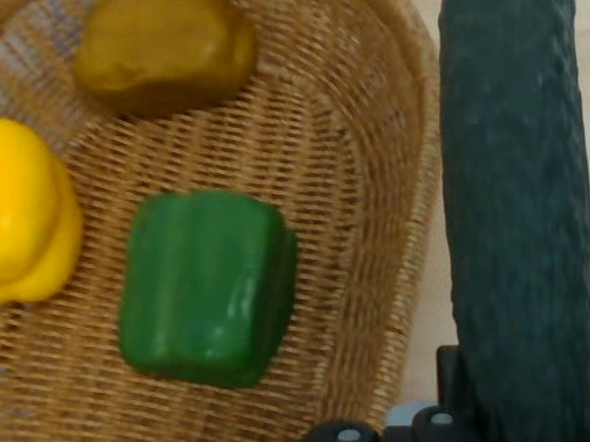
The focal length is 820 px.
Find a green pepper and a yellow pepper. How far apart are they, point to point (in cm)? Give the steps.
Green pepper: pixel (207, 291), depth: about 32.6 cm
Yellow pepper: pixel (3, 216), depth: about 34.8 cm
Difference in the image plane: about 9.5 cm
Depth difference = 34.8 - 32.6 = 2.2 cm
Distance = sqrt(difference in the image plane^2 + depth difference^2) = sqrt(9.5^2 + 2.2^2) = 9.8 cm
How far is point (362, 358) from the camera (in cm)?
35.9
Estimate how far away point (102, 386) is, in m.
0.39
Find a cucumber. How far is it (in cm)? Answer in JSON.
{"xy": [519, 231], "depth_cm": 15.2}
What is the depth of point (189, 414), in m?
0.37
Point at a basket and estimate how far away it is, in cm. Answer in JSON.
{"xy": [365, 135], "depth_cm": 40.3}
